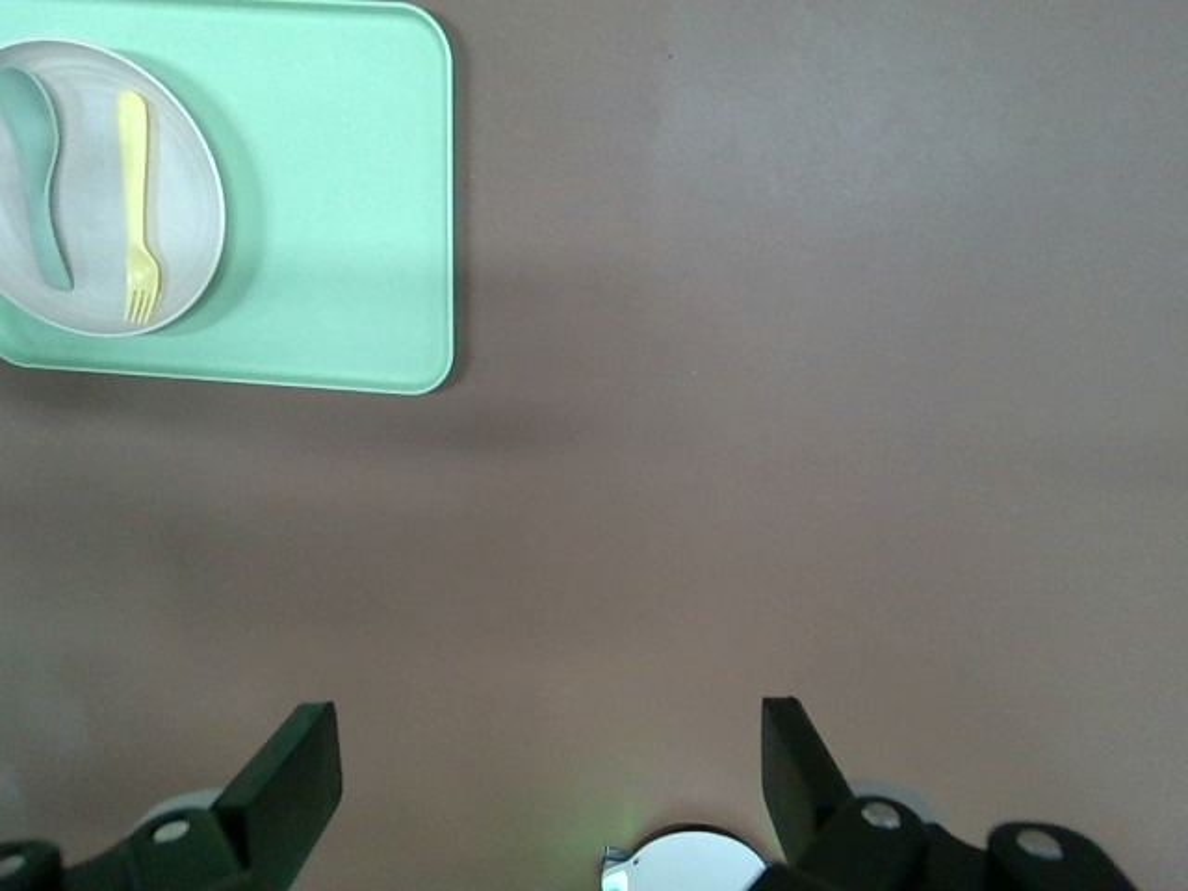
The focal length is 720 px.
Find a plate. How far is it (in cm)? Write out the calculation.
Position in the image: (84, 75)
Edges: (113, 54), (113, 335)
Size in pixels = 335 - 54 = 281 px
Physical size ≈ 19.8 cm
Distance = focal length × physical size / size in pixels = 720 × 19.8 / 281 = 50.7 cm
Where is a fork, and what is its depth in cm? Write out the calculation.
Position in the image: (142, 264)
Edges: (134, 91), (144, 323)
Size in pixels = √((144 - 134)² + (323 - 91)²) = 232 px
Physical size ≈ 16.3 cm
Distance = focal length × physical size / size in pixels = 720 × 16.3 / 232 = 50.6 cm
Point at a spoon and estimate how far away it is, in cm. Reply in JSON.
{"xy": [34, 129], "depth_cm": 51.0}
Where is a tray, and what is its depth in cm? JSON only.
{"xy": [320, 101], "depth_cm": 49.2}
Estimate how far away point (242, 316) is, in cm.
54.8
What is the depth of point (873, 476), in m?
0.555
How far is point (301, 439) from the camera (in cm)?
57.9
